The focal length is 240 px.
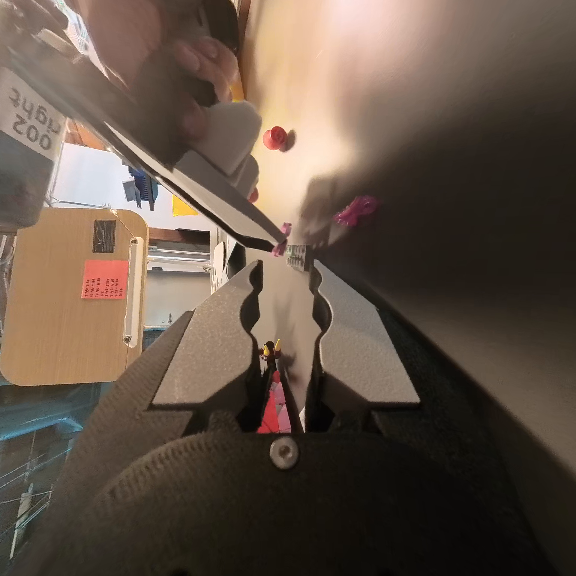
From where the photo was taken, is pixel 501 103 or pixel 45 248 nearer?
pixel 501 103

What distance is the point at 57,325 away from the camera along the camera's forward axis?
45.5 centimetres

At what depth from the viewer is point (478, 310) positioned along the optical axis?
0.07 m

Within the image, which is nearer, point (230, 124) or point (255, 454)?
point (255, 454)

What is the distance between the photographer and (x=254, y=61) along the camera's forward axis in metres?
0.32

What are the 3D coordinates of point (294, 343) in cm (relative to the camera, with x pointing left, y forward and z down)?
(-0.5, 18.3, 4.2)

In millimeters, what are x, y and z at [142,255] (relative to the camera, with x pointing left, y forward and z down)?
(295, 490, -67)

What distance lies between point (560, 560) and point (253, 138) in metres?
0.18

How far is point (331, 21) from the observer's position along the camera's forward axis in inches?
5.93

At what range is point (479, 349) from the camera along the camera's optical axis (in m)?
0.07

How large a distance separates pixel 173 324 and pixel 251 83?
384 mm

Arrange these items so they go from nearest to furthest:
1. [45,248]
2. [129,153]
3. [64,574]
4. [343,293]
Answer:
[64,574], [343,293], [129,153], [45,248]

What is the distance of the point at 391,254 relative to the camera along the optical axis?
101 mm

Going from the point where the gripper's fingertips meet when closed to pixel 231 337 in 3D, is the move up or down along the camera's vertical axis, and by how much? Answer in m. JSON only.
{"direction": "down", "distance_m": 0.032}

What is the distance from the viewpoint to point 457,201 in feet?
0.25

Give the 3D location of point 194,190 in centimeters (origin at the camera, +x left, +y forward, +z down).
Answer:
(4.8, 12.3, -4.9)

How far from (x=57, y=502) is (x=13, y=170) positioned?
17.9cm

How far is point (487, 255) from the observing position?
0.07 metres

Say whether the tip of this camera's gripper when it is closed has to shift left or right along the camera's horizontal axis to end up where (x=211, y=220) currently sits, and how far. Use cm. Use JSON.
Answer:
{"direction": "left", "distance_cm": 5.6}

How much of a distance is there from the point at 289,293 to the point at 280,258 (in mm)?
38

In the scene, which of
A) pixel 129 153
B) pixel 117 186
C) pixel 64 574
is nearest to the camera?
pixel 64 574

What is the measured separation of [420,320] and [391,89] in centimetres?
9.8

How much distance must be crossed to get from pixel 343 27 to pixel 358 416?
0.20 meters

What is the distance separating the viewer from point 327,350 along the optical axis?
7.8cm

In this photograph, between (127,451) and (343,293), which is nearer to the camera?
(127,451)

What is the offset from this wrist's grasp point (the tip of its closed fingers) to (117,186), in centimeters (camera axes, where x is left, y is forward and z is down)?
(319.7, 437.8, -188.9)

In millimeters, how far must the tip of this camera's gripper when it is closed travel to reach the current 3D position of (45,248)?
575
